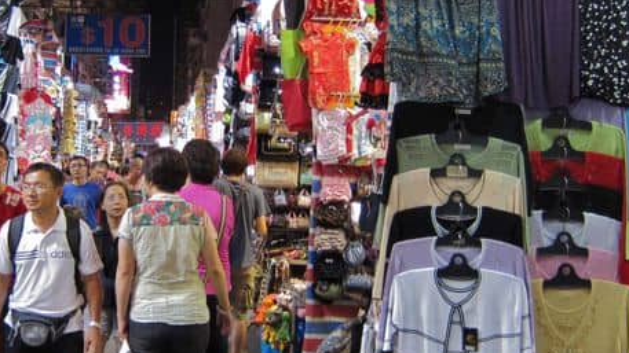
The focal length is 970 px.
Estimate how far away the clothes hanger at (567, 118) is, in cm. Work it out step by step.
Opposite edges: (541, 120), (591, 123)
Actual span ≈ 20.9 cm
Span in the image = √((591 - 541)² + (123 - 120)²) = 50 px
Distance from the camera = focal length × actual span / span in the image = 970 × 20.9 / 50 = 405.5 cm
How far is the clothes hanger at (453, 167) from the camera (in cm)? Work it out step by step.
Opposite edges: (430, 170), (483, 172)
Actual span ≈ 21.3 cm
Span in the image = √((483 - 430)² + (172 - 170)²) = 53 px
Distance from the camera = focal length × actual span / span in the image = 970 × 21.3 / 53 = 389.8 cm
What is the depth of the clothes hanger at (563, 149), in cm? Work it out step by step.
Opposite edges: (541, 153), (585, 153)
Actual span ≈ 18.2 cm
Span in the image = 585 - 541 = 44 px
Distance from the camera = focal length × actual span / span in the image = 970 × 18.2 / 44 = 401.2 cm
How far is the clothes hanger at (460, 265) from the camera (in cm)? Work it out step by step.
Opposite edges: (436, 272), (478, 272)
Actual span ≈ 16.5 cm
Span in the image = 478 - 436 = 42 px
Distance from the camera = focal length × actual span / span in the image = 970 × 16.5 / 42 = 381.1 cm
